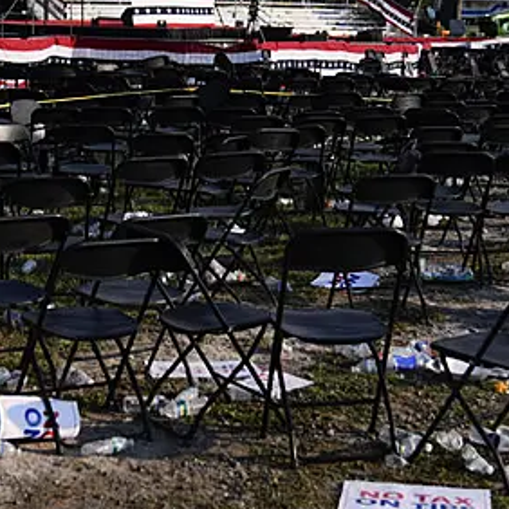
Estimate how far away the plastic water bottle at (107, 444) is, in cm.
450.8
